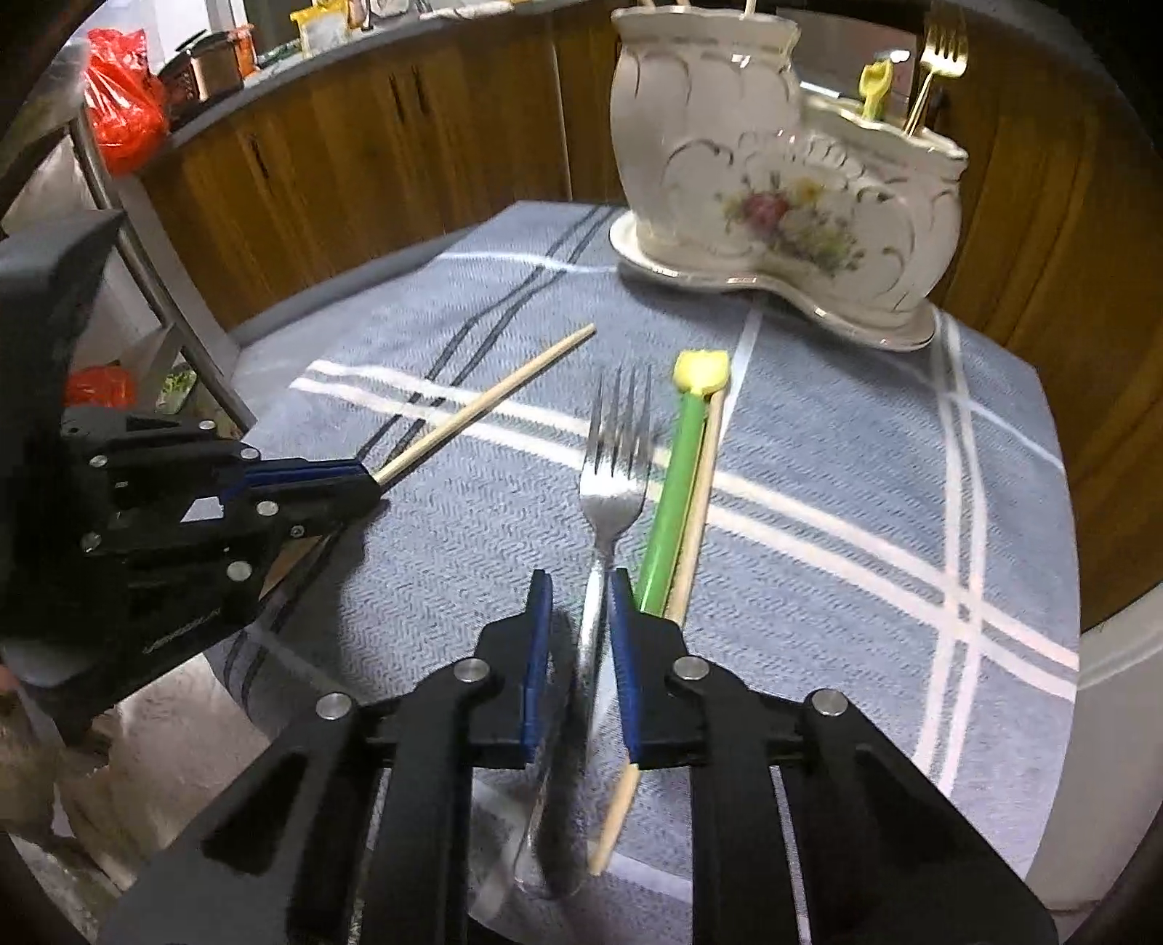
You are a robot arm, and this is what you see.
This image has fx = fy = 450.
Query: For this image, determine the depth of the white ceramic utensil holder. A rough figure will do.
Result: Approximately 14 centimetres
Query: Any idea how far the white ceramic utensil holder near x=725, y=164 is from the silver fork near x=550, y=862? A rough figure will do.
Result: Approximately 25 centimetres
